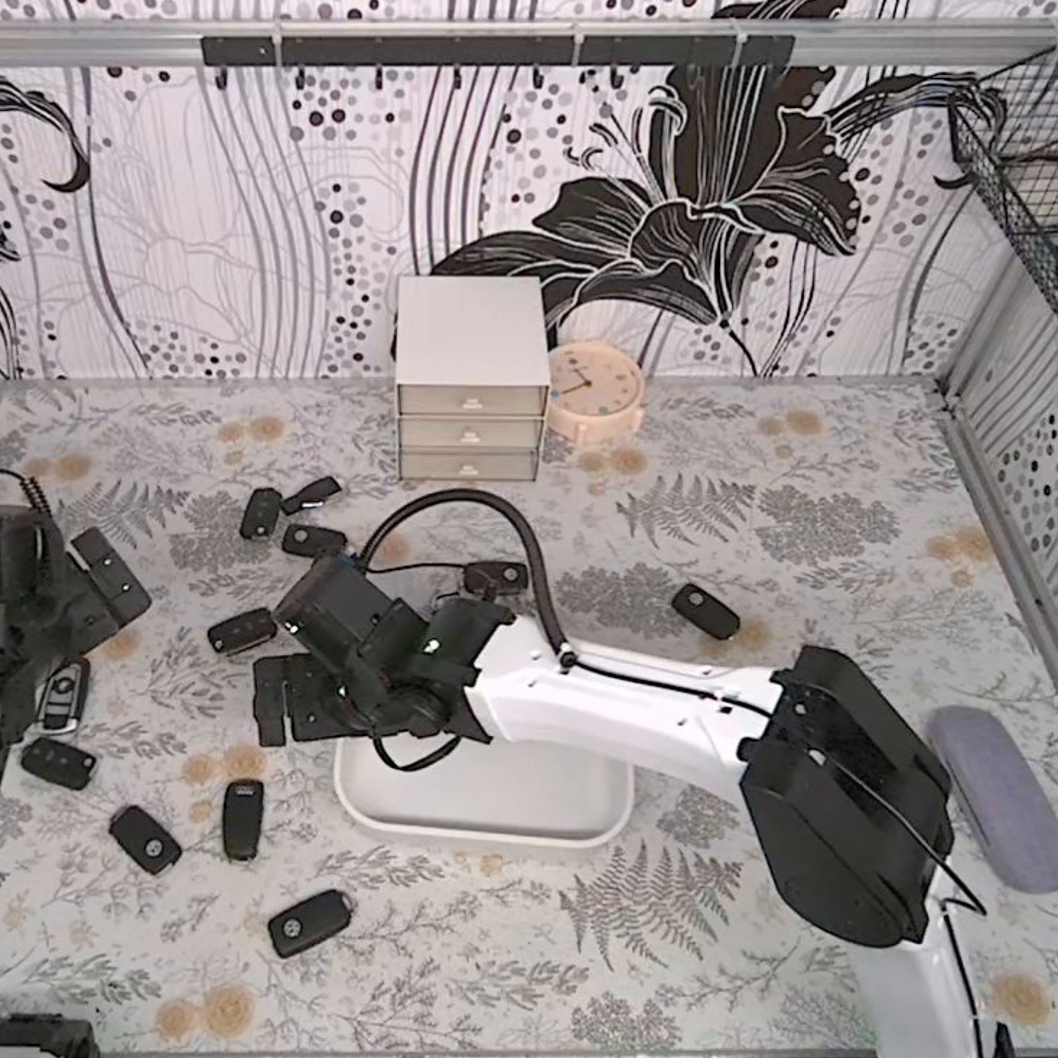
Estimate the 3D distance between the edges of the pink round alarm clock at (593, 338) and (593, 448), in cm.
13.9
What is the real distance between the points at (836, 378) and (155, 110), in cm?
83.5
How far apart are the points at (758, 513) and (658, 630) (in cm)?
19.4
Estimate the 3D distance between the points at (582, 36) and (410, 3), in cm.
15.4
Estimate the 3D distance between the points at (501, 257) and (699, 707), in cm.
70.3
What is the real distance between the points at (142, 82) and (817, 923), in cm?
87.5
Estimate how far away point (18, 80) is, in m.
0.978
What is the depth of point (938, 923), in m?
0.558
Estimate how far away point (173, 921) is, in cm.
85.3
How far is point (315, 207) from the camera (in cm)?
109.7
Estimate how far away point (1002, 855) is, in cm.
85.9
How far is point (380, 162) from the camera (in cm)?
105.7
